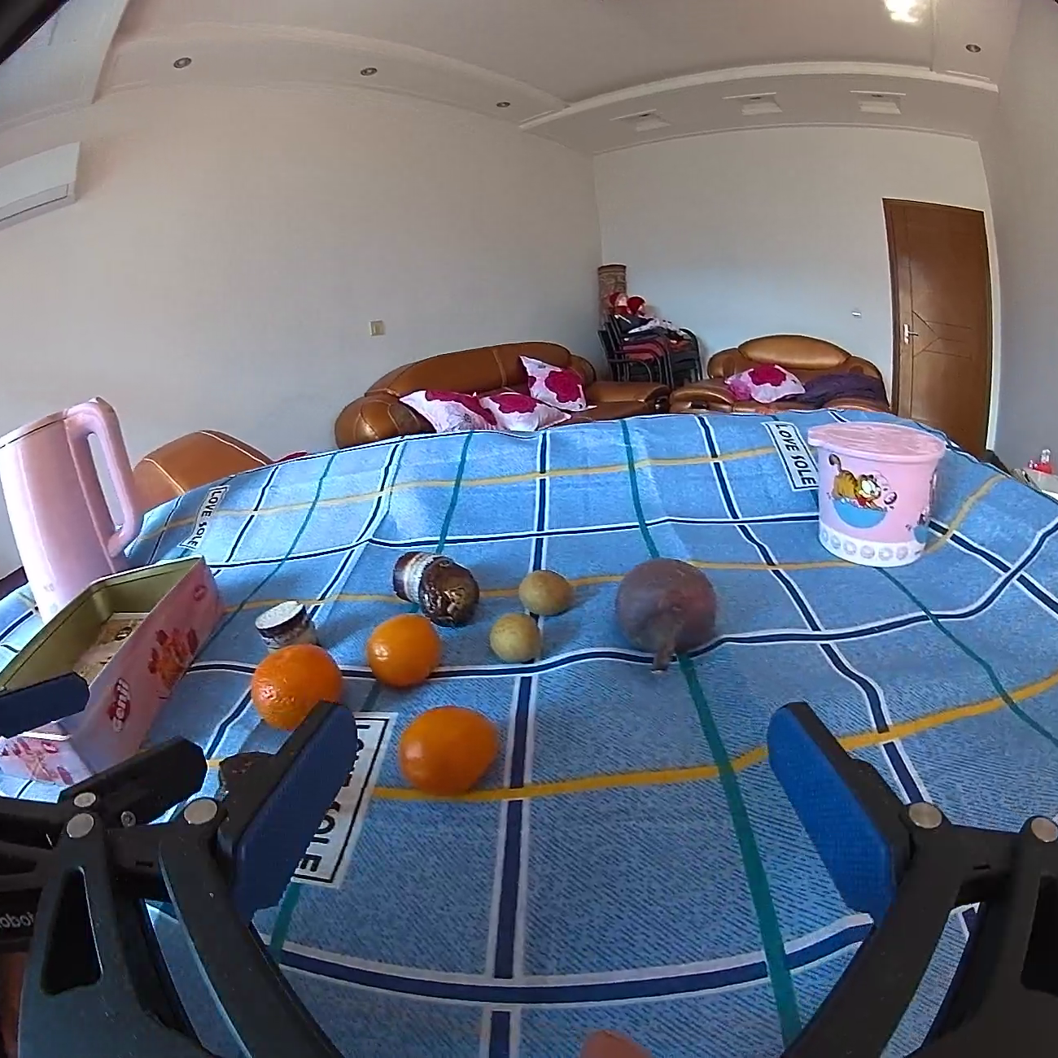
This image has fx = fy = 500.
[request] Grasp planning: width of the dark purple round fruit, in cm? Round it. Leave out the unit.
[reply] 5
[request] Do you think the pink cartoon cup or the dark purple round fruit is closer to the camera?
[reply] dark purple round fruit
[request] How far is it from the pink cartoon cup at [872, 468] over to the dark purple round fruit at [665, 596], in cm? Round it. Leave out the unit.
[reply] 17
